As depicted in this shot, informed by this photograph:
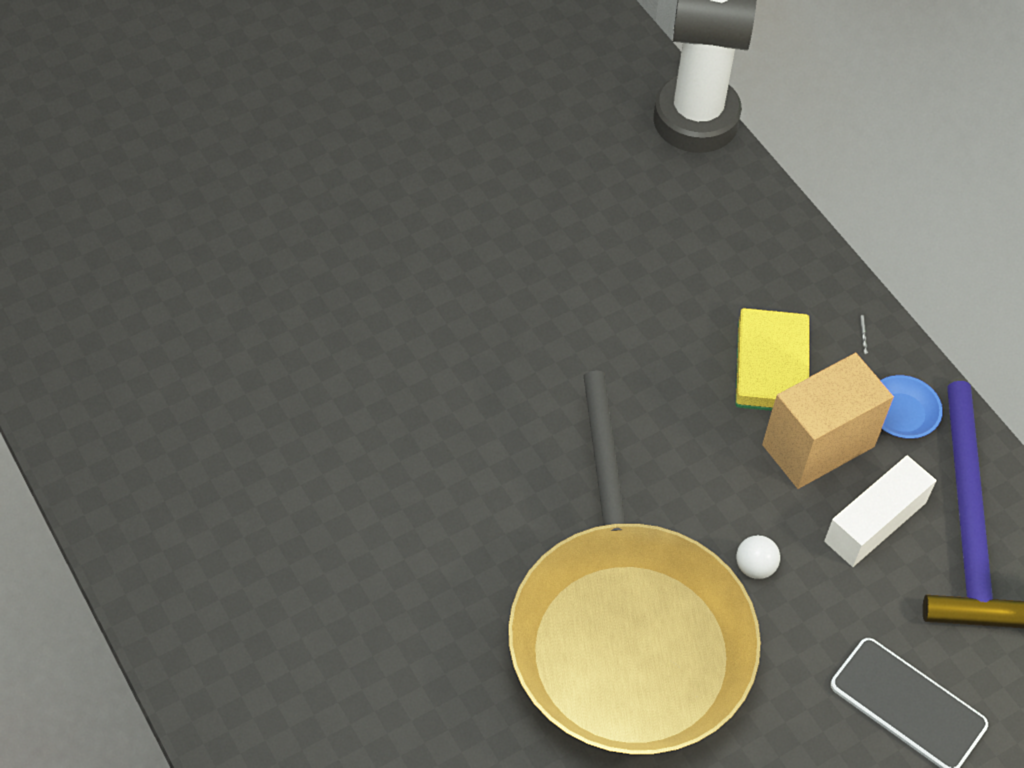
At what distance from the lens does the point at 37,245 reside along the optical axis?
195.3 centimetres

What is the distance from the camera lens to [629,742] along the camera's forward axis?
1.645m

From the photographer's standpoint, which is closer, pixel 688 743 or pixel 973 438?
pixel 688 743

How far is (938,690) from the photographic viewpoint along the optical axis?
66.08 inches

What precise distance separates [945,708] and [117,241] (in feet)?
3.350

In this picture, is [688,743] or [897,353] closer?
[688,743]

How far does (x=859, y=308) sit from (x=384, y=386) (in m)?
0.535

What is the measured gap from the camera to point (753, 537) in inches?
68.22

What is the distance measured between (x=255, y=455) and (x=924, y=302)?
1472mm

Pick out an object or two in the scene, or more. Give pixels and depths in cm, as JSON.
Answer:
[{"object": "hammer", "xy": [971, 532], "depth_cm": 175.7}, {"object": "block", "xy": [879, 511], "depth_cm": 174.1}]

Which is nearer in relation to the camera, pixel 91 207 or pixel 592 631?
pixel 592 631

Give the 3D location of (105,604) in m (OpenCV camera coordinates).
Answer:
(-0.399, 0.217, 1.712)

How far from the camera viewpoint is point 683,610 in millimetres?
1722

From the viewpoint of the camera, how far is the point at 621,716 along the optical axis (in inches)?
65.31

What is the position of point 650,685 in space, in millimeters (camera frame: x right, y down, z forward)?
(133, 290, 1677)

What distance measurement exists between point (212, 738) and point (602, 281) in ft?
2.182

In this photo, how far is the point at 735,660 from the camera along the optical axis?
5.512ft

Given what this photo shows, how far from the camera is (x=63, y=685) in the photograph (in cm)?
249.0
